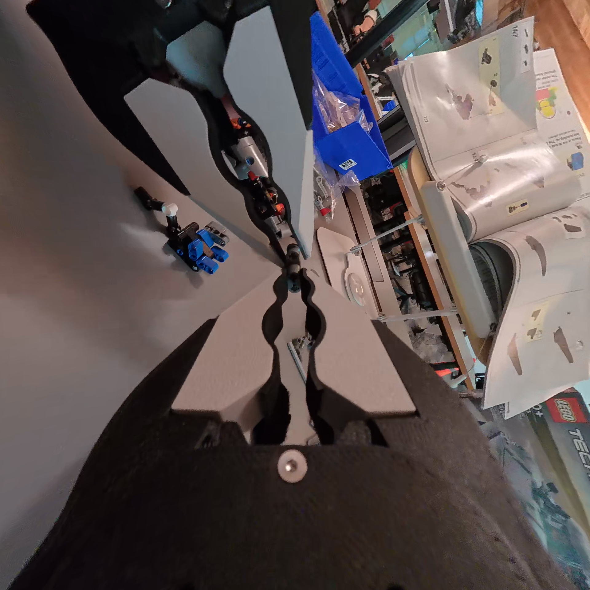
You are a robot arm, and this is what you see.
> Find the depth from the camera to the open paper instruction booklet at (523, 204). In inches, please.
12.6
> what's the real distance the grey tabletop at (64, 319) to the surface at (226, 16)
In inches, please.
6.1
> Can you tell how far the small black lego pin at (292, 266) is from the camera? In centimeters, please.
13.6
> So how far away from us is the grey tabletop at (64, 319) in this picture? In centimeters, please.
13.0
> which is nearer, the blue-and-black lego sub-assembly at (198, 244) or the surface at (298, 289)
surface at (298, 289)
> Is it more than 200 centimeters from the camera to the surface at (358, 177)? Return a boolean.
false
